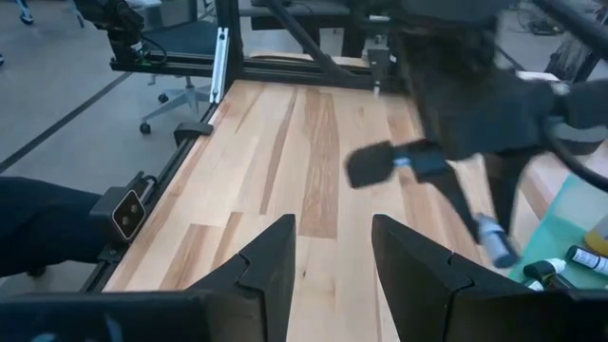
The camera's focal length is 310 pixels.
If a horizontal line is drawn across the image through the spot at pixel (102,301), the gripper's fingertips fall above it.
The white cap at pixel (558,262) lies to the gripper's right.
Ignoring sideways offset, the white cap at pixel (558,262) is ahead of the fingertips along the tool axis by 180 mm.
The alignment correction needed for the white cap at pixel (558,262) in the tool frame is 264 mm to the right and 152 mm down.
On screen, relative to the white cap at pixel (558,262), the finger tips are higher.
